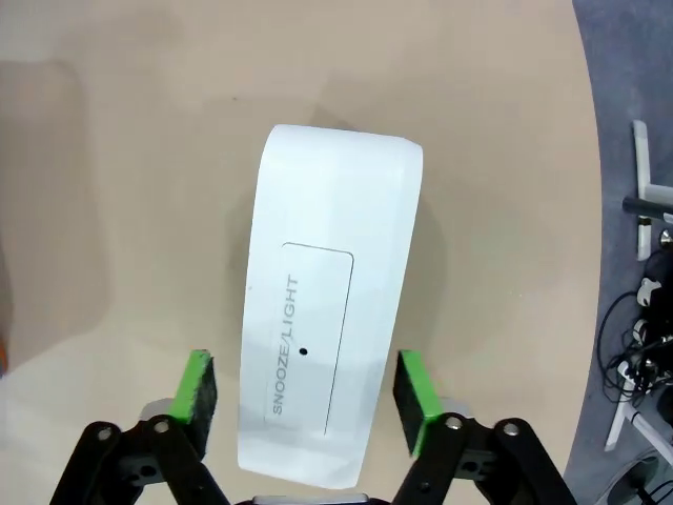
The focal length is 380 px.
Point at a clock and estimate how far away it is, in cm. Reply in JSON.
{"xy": [334, 231], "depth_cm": 10.7}
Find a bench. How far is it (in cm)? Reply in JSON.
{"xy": [126, 210], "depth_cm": 17.7}
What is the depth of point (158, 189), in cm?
17.5
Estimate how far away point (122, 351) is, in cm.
19.7
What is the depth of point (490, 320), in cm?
19.0
